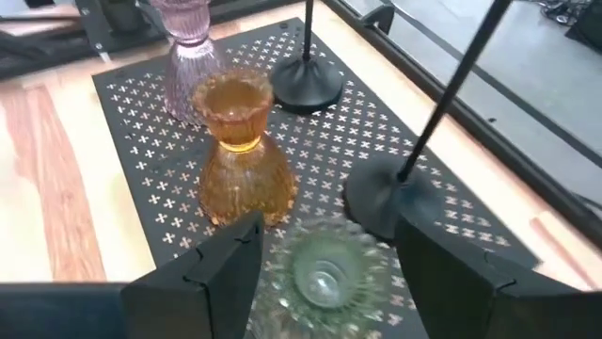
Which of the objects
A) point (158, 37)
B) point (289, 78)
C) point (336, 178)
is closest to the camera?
point (336, 178)

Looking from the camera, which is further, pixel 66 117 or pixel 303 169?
pixel 66 117

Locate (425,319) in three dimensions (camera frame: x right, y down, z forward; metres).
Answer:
(0.034, 0.041, 0.084)

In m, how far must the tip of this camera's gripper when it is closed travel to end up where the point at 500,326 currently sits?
0.060

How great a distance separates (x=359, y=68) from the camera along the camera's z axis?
0.514m

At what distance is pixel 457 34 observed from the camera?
2.170 m

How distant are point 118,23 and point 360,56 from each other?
39.6 cm

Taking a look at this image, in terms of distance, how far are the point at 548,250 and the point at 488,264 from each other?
379 millimetres

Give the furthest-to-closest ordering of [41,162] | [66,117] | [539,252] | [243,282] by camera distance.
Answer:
[66,117] > [41,162] > [539,252] > [243,282]

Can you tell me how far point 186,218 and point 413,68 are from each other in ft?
1.442

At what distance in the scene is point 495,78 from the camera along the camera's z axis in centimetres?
200.2

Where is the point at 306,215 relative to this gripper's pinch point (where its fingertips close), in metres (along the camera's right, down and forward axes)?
(-0.007, 0.011, 0.101)

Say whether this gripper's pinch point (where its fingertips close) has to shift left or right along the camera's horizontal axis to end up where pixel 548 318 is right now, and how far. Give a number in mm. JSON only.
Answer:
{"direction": "right", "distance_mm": 27}

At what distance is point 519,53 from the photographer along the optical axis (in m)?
2.177

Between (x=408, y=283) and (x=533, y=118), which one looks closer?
(x=408, y=283)

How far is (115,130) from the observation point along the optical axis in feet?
0.789

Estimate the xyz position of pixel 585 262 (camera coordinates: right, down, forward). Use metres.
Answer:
(0.318, 0.102, 0.342)

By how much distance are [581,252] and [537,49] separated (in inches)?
99.68

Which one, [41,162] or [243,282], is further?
[41,162]

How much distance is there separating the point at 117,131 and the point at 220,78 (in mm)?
137

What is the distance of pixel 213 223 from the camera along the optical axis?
7.92 inches

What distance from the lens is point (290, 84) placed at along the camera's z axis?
0.257m

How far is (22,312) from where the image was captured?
35 millimetres

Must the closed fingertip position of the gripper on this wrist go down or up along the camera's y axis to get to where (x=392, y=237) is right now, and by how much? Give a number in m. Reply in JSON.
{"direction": "down", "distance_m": 0.024}

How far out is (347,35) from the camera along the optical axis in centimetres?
56.3

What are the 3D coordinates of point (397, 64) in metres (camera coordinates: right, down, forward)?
(0.162, -0.179, 0.516)

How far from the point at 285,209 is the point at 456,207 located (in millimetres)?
122
